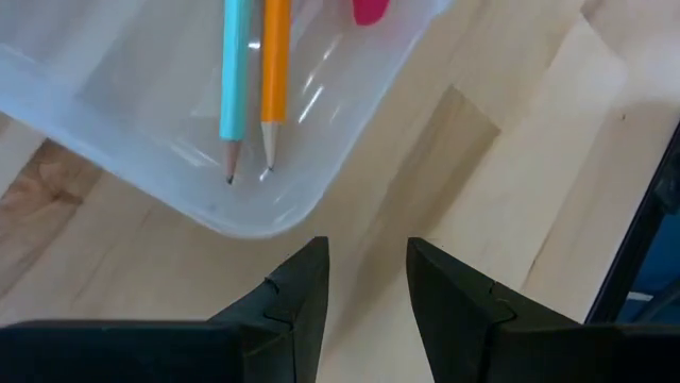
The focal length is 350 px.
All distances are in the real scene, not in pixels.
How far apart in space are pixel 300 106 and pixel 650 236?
0.658ft

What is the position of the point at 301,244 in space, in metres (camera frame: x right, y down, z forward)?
(-0.014, 0.017, 0.119)

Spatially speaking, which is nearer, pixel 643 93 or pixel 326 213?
pixel 326 213

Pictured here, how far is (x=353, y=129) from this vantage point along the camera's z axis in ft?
0.40

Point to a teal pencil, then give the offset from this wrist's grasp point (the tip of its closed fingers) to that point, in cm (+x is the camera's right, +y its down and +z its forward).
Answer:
(235, 75), offset (-4.1, -5.3, -1.1)

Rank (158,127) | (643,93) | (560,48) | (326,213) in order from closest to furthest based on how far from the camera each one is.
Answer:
(158,127), (326,213), (560,48), (643,93)

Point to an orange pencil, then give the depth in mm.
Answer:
(274, 68), 101 mm

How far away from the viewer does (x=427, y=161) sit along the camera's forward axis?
0.13 meters

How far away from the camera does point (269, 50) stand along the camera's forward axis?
0.10 metres

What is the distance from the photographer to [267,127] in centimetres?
10.5

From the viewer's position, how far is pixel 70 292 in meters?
0.10

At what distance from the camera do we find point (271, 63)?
0.10 m

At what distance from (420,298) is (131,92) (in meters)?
0.10

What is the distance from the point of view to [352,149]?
0.389 feet

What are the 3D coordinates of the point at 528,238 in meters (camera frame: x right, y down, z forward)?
(0.085, 0.020, 0.157)

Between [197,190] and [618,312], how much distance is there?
21.4cm

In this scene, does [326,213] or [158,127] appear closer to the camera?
[158,127]

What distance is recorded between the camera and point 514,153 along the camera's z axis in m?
0.15

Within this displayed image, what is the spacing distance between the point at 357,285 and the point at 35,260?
0.10 meters
